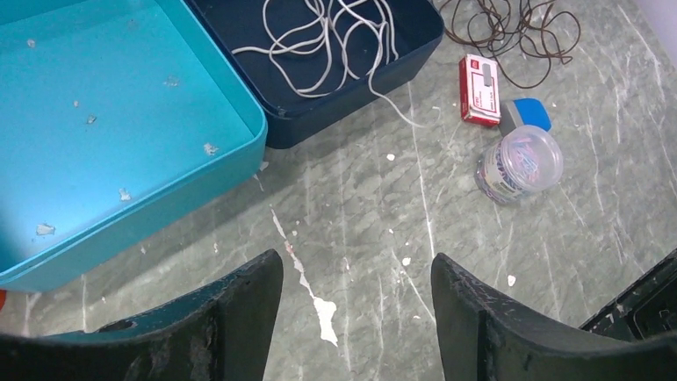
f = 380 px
- If this photo were printed mirror-reversed across a two-page spread, which page would the teal tray at pixel (133, 120) be on, left or right?
= right
- To push the teal tray at pixel (133, 120) off the nearer of the photo's left and right edges, which side of it do I poke, right or left?
= right
